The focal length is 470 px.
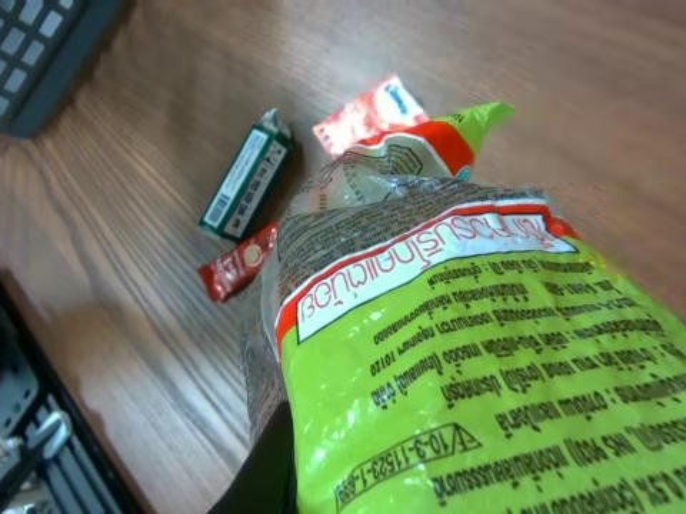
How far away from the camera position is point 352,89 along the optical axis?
1.221 feet

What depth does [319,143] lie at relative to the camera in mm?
373

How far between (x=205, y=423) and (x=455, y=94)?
0.315 metres

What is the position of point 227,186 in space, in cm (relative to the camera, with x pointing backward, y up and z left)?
(-36.0, 5.5, 9.0)

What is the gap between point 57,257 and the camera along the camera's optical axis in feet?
1.563

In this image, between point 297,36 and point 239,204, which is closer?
point 239,204

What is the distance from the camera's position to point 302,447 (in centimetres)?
6.9

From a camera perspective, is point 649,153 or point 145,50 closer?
point 649,153

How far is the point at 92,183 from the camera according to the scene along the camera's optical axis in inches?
18.80

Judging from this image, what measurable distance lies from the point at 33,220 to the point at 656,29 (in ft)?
1.947

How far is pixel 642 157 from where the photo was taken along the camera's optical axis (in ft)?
0.924

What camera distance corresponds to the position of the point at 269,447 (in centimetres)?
7.1

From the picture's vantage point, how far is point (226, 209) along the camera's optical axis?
35.7cm

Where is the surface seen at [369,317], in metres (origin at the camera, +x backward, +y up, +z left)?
(-0.077, -0.010, -0.004)

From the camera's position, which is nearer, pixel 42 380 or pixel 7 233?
pixel 42 380

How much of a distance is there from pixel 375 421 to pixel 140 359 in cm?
39.2
